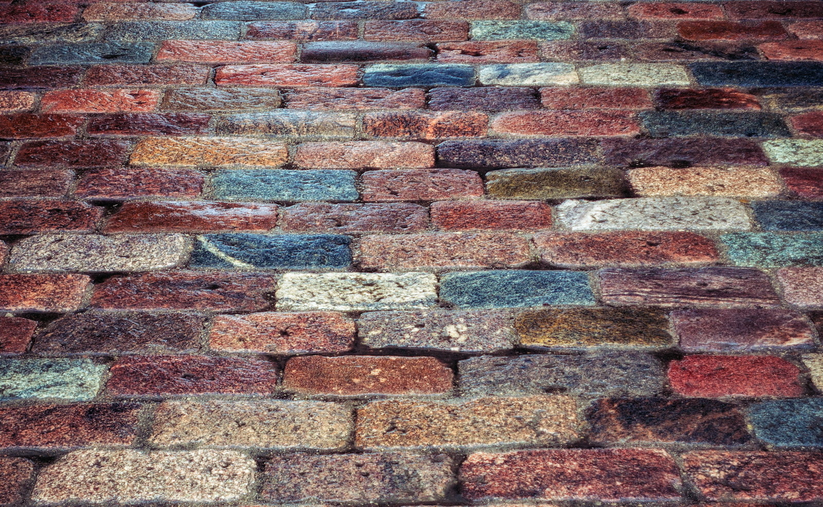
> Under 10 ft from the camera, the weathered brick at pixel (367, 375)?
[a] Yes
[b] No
a
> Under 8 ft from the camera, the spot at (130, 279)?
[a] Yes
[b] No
a
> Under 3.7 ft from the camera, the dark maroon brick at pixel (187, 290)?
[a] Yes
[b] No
b
